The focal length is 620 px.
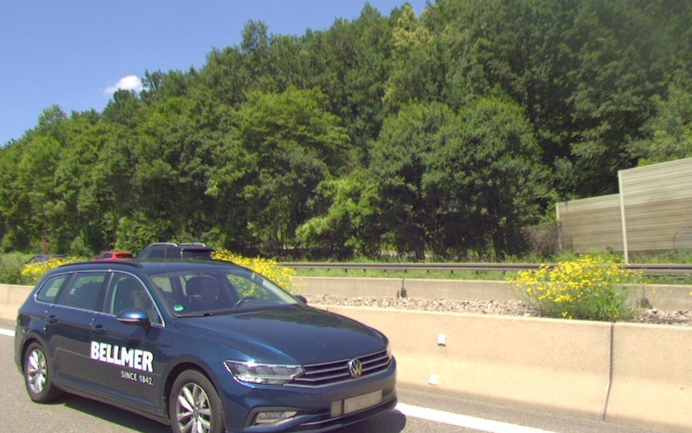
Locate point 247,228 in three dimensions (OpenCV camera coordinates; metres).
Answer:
(-7.44, 0.87, 47.43)

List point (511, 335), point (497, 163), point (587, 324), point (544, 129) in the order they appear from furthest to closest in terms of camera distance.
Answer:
1. point (544, 129)
2. point (497, 163)
3. point (511, 335)
4. point (587, 324)

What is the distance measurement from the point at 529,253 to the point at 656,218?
22.8 ft

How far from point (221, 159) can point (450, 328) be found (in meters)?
38.6

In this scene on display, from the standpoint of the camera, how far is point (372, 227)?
131 feet

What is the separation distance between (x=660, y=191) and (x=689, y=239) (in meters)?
2.30

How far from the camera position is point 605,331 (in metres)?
5.45

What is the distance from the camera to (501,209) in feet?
103

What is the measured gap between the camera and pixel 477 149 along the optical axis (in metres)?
29.7

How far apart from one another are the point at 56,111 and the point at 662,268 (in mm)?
67509

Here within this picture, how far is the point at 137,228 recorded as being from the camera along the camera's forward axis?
5273 cm

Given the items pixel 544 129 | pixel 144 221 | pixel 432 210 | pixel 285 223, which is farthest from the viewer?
pixel 144 221

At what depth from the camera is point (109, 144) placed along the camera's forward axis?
6065 cm

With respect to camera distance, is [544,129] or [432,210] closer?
[432,210]

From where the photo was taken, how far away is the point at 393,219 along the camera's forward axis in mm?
38021

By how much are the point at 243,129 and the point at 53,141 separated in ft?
119

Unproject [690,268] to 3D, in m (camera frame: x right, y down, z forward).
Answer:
(11.79, 1.73, 21.07)

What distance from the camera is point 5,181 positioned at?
235 feet

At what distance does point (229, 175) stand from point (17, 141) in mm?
44602

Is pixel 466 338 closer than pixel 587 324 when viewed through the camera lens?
No

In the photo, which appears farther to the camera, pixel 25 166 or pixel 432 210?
pixel 25 166

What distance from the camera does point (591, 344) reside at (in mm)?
5488

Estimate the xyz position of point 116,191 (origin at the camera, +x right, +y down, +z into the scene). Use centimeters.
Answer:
(-1995, -211, 5476)
